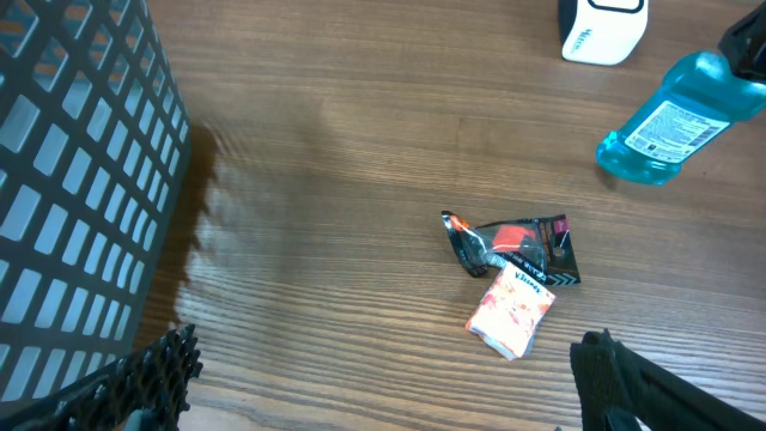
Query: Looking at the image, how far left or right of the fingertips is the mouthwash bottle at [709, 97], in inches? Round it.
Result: right: 10 in
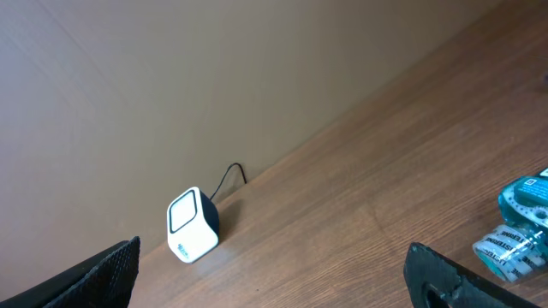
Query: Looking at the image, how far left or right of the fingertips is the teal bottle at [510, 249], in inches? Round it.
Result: right: 6 in
